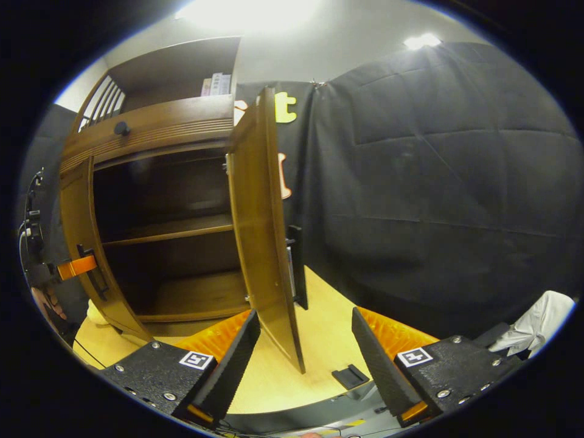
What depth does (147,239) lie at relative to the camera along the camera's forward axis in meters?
0.35

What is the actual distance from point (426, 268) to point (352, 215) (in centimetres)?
41.7

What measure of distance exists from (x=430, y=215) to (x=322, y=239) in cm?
62.5

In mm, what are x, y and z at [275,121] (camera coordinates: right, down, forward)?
(-18, -108, 167)

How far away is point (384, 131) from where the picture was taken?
63.3 centimetres

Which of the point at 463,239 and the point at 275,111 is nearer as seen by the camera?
the point at 275,111

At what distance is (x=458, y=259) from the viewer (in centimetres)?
40.9

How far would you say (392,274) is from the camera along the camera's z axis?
646 mm

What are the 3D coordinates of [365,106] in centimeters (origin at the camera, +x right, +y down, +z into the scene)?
(32.0, -58.4, 69.3)

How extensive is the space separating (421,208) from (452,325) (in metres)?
0.48

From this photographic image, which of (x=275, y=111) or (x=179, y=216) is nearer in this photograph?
(x=275, y=111)

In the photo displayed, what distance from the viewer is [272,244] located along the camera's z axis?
19.9cm

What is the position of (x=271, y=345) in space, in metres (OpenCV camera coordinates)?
(-0.068, 0.412, 0.446)

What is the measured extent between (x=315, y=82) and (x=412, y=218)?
1.19m

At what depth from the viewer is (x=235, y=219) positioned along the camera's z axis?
413mm

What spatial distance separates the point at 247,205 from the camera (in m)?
0.28

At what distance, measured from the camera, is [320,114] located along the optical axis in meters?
0.99

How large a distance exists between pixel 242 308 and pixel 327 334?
0.26 metres

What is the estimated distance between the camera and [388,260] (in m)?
0.66

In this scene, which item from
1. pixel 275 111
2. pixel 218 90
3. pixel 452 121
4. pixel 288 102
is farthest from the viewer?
pixel 288 102

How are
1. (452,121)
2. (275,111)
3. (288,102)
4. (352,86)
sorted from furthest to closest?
1. (288,102)
2. (352,86)
3. (452,121)
4. (275,111)

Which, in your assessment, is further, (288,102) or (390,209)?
(288,102)

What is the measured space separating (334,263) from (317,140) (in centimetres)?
77.3
